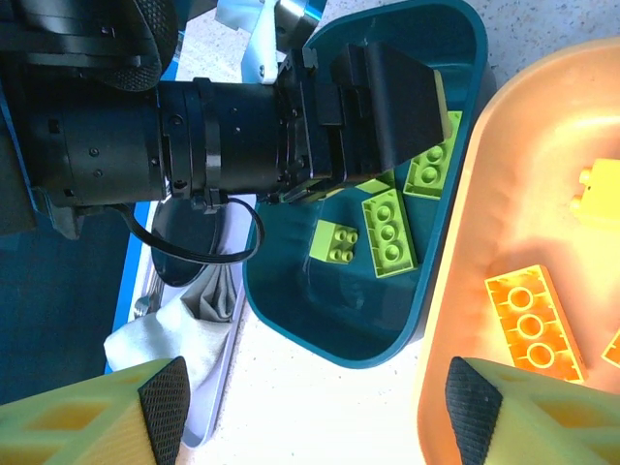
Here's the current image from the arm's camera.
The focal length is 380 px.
> Checking alignment with the green lego near (x=392, y=252): does the arm go left or right? Format: JSON
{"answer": "right"}
> Is the orange tray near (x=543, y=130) to the gripper's left or to its right? Format: JSON
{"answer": "right"}
> Guess how far the green lego near (x=392, y=252) is from the lens. Measure in cm. Format: JSON
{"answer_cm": 29.1}
> if the hand moves 8 centimetres straight ahead, does it still fall short of the orange tray
Format: JSON
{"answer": true}
